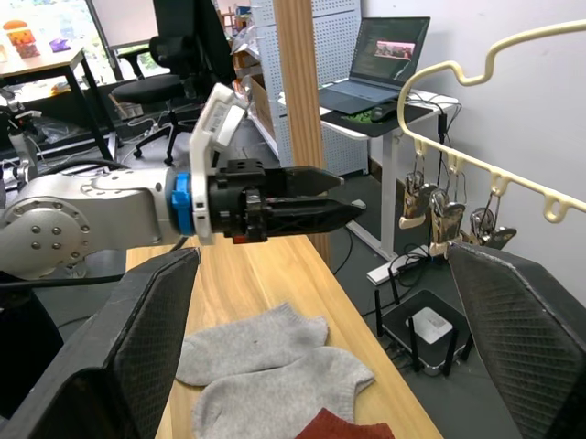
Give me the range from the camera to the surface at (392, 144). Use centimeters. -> about 108 cm
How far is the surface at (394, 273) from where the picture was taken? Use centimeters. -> about 121 cm
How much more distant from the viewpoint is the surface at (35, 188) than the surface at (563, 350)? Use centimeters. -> about 17 cm
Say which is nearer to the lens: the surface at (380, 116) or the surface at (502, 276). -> the surface at (502, 276)
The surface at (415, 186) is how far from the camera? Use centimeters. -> about 27 cm
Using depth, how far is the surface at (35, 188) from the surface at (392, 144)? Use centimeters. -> about 99 cm
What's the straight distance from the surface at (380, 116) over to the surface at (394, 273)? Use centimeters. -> about 52 cm
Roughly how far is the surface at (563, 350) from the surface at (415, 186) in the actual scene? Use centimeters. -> about 22 cm
